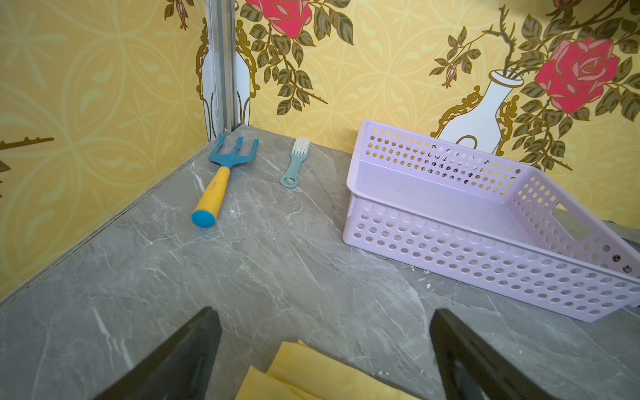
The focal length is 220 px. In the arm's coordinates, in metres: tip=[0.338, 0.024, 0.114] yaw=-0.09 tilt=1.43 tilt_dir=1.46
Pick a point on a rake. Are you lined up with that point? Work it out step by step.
Rake: at (216, 183)
Spot straight below the gripper: below the picture
Error right in the picture ≈ -0.130 m
Error up in the picture ≈ 0.208 m
Picture right, in the arm's axes = (cos(yaw), sin(yaw)) = (cos(-0.09), sin(-0.09)) = (0.996, -0.090)
Picture up, in the arm's axes = (-sin(yaw), cos(yaw)) = (0.090, 0.996)
Move = error right × picture right + error up × picture up = -0.130 × (0.996, -0.090) + 0.208 × (0.090, 0.996) = (-0.111, 0.219) m
Goal = tip + move = (0.338, 0.024) + (-0.111, 0.219) = (0.227, 0.243) m
Distance to move = √((-0.111)² + 0.219²) = 0.246 m
Lined up (within 0.02 m)? 0.246 ≥ 0.02, so no
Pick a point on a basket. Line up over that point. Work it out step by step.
Basket: at (485, 262)
Spot straight below the gripper: below the picture
Error right in the picture ≈ 0.201 m
Error up in the picture ≈ 0.117 m
Picture right, in the arm's axes = (cos(yaw), sin(yaw)) = (cos(-0.09), sin(-0.09)) = (0.996, -0.090)
Picture up, in the arm's axes = (-sin(yaw), cos(yaw)) = (0.090, 0.996)
Move = error right × picture right + error up × picture up = 0.201 × (0.996, -0.090) + 0.117 × (0.090, 0.996) = (0.211, 0.098) m
Goal = tip + move = (0.338, 0.024) + (0.211, 0.098) = (0.549, 0.122) m
Distance to move = √(0.211² + 0.098²) = 0.233 m
Lined up before moving (within 0.02 m)? 0.233 ≥ 0.02, so no
